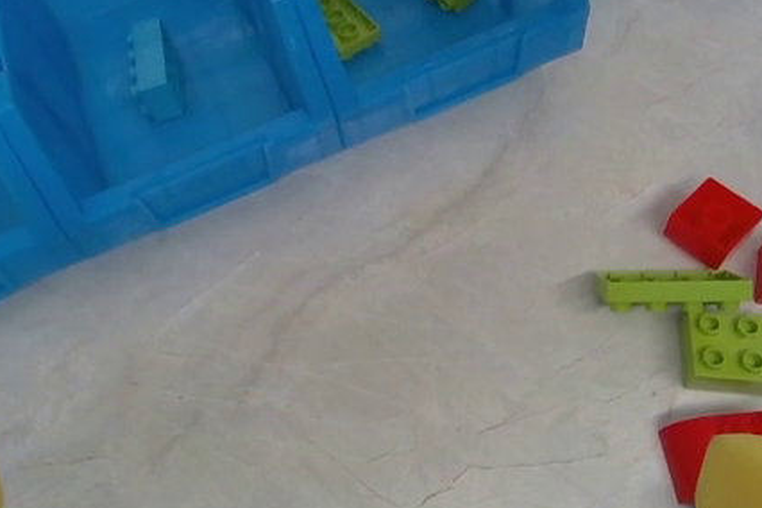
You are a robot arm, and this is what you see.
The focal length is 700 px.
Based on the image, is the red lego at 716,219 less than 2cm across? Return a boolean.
false
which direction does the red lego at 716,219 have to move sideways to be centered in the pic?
left
